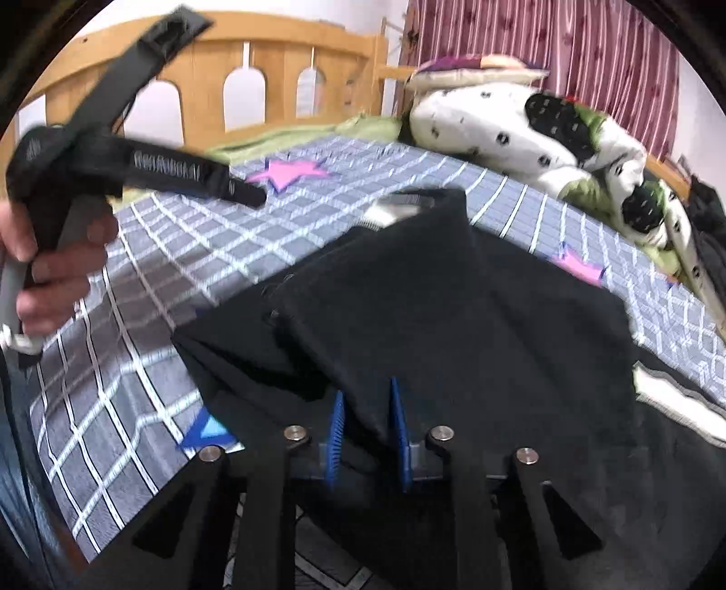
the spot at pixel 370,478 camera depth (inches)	4.1
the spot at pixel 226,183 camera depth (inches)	4.8
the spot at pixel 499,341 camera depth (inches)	6.5
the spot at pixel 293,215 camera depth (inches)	11.7
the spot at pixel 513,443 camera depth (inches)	4.6
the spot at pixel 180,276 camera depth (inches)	8.1
